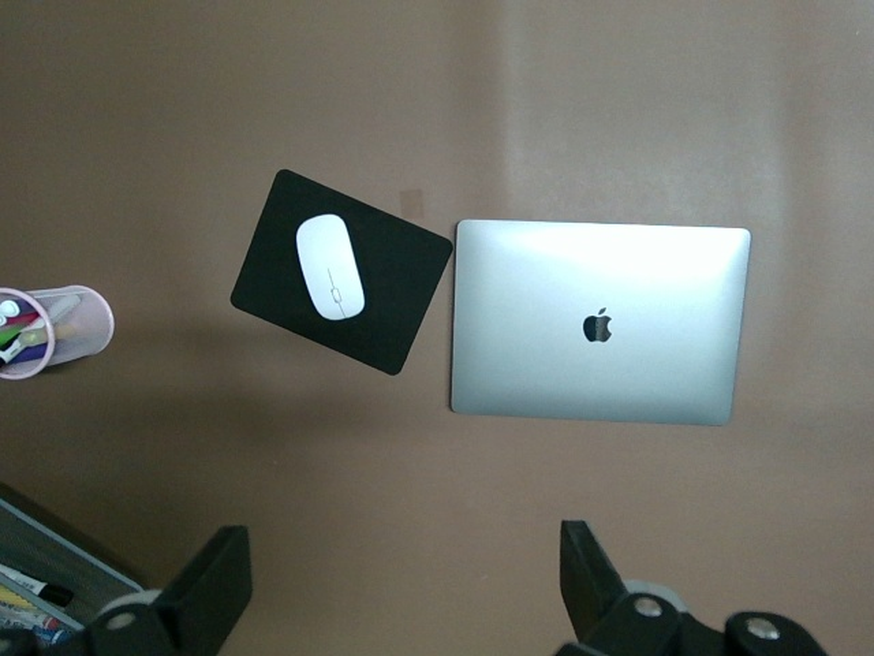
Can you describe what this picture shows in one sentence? A closed silver laptop with an Apple logo lies on a brown surface beside a white mouse on a black mouse pad, with a cup of pens at the left and black gripper jaws at the bottom edge.
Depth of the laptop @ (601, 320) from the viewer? Roughly 0.560 m.
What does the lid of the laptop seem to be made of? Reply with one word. metal
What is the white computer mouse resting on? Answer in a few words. a black mouse pad
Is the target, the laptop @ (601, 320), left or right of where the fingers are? Right.
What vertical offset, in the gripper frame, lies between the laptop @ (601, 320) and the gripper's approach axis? 0.041 m up.
